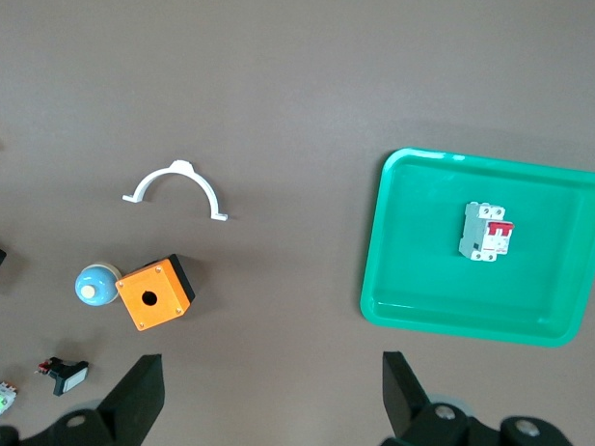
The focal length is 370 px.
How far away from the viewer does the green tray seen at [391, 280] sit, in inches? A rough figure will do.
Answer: 22
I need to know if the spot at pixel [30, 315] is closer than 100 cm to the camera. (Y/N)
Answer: Y
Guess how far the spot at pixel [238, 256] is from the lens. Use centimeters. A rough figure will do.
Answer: 57
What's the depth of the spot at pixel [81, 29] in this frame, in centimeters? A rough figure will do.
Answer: 51
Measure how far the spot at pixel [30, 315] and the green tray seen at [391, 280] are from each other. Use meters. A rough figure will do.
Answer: 0.57
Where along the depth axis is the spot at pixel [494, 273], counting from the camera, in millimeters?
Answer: 564
